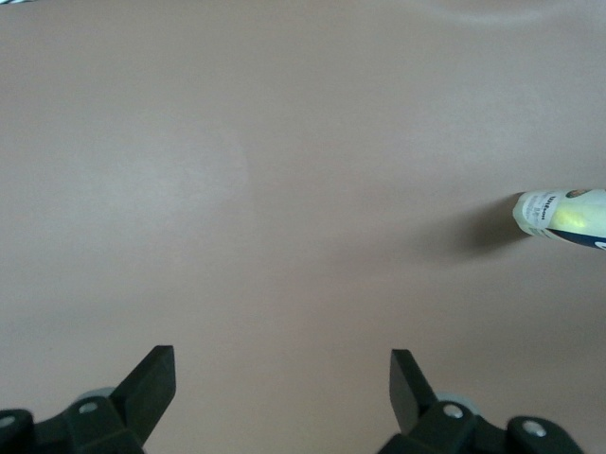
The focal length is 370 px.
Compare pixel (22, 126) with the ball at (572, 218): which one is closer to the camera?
Pretty sure it's the ball at (572, 218).

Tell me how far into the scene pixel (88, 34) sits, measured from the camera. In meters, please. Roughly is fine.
Looks like 0.55 m.

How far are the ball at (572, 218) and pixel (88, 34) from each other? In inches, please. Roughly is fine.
Somewhere around 29 in.

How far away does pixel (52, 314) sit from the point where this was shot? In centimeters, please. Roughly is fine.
Estimated at 61 cm.

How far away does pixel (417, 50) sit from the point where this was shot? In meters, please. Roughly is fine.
Its depth is about 0.56 m.

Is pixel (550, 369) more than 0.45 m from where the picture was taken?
yes

